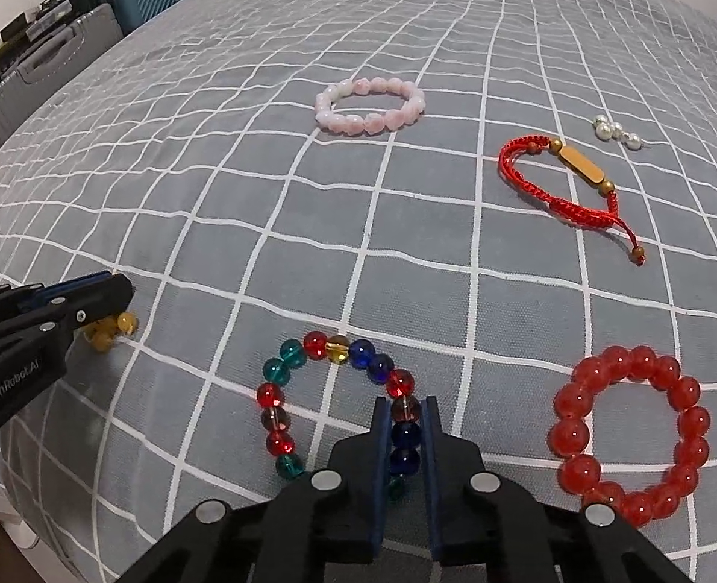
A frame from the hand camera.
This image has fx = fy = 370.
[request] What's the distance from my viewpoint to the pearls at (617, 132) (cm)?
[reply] 19.1 cm.
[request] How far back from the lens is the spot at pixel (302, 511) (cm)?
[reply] 6.4 cm.
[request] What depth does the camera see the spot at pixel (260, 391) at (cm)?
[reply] 13.2 cm.
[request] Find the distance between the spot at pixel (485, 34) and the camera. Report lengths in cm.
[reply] 32.0 cm.
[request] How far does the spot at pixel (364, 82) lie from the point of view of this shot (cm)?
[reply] 23.3 cm.
